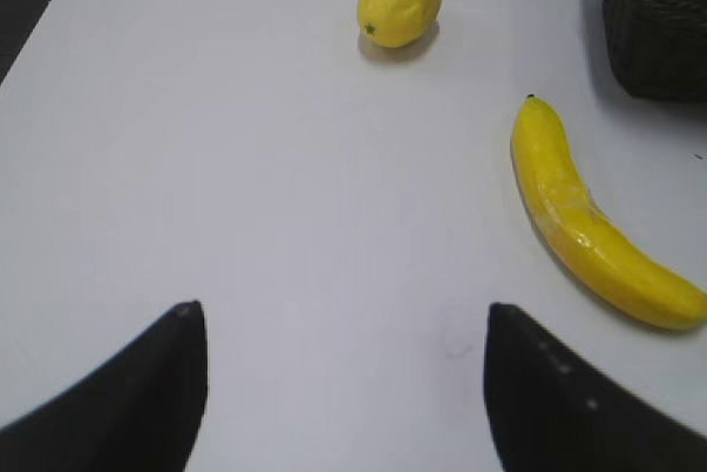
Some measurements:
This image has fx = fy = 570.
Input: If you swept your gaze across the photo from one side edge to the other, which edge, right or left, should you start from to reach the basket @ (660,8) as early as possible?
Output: right
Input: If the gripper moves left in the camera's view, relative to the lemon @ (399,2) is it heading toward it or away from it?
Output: away from it
